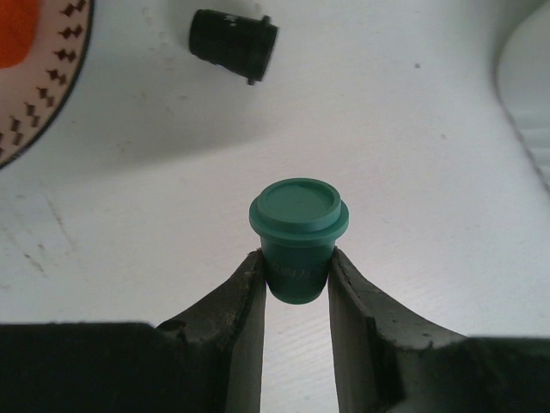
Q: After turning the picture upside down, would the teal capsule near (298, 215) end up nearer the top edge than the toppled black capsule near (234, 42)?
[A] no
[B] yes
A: [B] yes
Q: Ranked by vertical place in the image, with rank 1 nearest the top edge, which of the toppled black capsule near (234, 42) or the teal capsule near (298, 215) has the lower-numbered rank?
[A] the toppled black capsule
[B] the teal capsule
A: [A] the toppled black capsule
